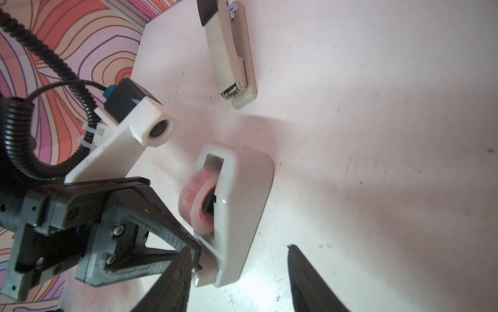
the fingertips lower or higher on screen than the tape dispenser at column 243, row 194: lower
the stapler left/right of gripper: left
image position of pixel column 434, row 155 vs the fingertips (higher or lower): higher
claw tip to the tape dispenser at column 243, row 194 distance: 5.4 cm
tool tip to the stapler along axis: 14.4 cm
